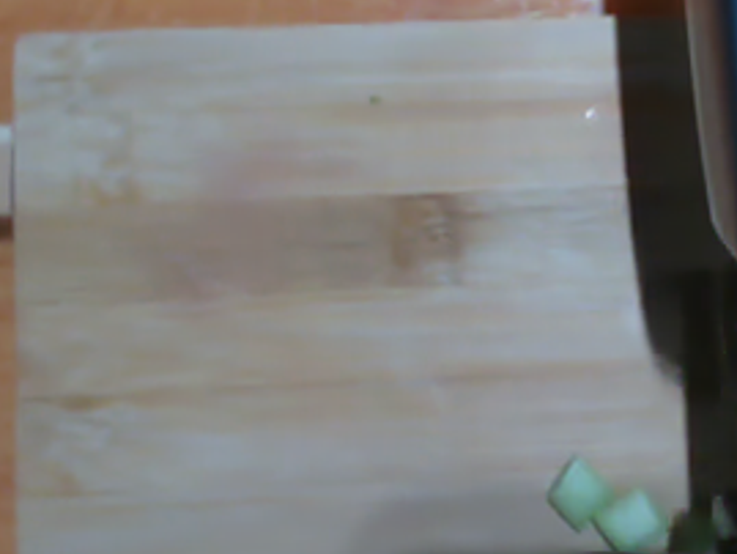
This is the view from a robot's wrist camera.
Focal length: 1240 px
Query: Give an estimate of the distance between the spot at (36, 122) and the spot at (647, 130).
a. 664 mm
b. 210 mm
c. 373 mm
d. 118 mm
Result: d
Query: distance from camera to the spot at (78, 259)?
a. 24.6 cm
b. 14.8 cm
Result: a
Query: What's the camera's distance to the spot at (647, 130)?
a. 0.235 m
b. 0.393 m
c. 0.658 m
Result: a
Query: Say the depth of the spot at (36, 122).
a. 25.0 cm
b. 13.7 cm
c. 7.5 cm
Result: a
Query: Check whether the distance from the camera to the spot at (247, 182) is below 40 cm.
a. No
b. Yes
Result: b
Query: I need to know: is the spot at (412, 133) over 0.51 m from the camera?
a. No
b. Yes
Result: a
